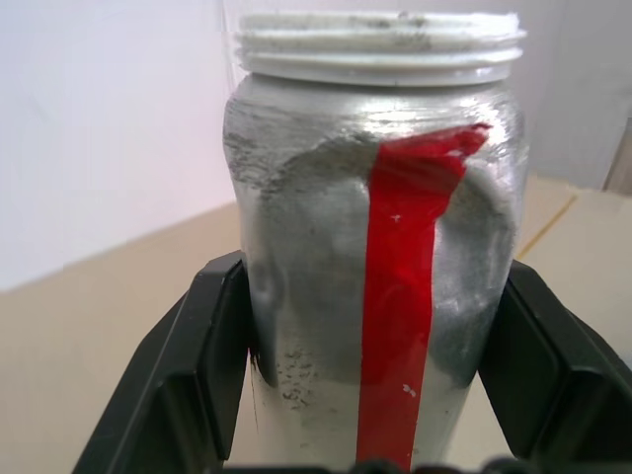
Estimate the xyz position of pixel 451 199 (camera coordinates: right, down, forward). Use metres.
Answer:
(0.020, -0.006, 0.058)

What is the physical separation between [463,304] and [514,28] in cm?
4.3

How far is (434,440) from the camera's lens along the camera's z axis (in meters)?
0.08

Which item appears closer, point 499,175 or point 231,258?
point 499,175

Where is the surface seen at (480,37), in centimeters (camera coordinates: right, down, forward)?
(2.3, -2.9, 5.5)

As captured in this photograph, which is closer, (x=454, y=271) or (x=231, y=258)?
(x=454, y=271)

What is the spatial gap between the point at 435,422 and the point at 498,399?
0.01m

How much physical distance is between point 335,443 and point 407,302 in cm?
3.7

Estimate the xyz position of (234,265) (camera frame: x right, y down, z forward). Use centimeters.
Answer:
(-1.7, 0.6, 8.1)

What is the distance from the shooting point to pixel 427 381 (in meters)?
0.07

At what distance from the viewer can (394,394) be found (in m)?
0.07

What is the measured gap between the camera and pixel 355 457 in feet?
0.26

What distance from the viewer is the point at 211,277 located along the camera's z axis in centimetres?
7.7

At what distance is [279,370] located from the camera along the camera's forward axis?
74 mm

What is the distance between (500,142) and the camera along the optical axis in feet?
0.19

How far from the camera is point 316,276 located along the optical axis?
0.06 m

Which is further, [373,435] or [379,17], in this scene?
[373,435]

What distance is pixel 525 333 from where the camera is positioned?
0.217 ft

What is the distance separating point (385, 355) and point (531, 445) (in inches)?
1.22

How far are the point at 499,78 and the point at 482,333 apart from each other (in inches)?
1.73

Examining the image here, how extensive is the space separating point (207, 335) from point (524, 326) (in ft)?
0.18
